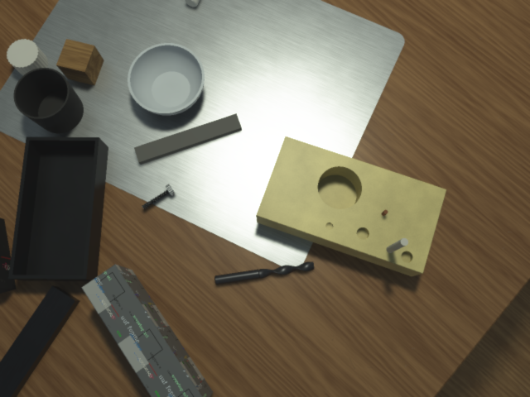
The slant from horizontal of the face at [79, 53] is 0°.
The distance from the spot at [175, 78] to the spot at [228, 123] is 9.5 cm.
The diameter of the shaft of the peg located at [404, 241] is 0.8 cm.
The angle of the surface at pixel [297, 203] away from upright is 90°.
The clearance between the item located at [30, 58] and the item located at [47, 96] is 2.8 cm.
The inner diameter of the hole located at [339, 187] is 5.0 cm.
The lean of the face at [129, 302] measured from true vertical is 90°.
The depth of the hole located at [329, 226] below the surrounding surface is 0.4 cm.
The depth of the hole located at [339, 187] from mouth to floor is 3.5 cm.
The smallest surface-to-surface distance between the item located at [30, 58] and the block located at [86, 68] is 3.1 cm.
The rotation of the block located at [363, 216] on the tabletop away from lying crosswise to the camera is 20°.
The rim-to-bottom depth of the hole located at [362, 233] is 0.9 cm.
